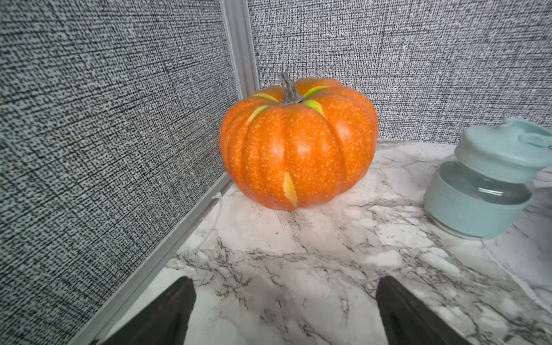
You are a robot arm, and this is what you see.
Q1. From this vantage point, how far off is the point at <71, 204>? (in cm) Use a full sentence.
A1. From the look of it, the point at <71, 204> is 21.0 centimeters from the camera.

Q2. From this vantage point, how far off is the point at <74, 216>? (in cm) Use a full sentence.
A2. From the look of it, the point at <74, 216> is 21.3 centimeters from the camera.

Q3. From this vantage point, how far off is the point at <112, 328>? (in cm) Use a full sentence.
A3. From the look of it, the point at <112, 328> is 18.5 centimeters from the camera.

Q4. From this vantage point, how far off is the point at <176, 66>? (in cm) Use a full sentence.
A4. From the look of it, the point at <176, 66> is 30.8 centimeters from the camera.

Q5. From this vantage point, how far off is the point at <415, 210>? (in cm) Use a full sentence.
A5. From the look of it, the point at <415, 210> is 25.7 centimeters from the camera.

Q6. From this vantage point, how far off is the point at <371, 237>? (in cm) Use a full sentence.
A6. From the look of it, the point at <371, 237> is 23.2 centimeters from the camera.

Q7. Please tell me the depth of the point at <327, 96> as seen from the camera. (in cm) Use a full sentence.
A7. From the viewpoint of this photo, the point at <327, 96> is 22.7 centimeters away.

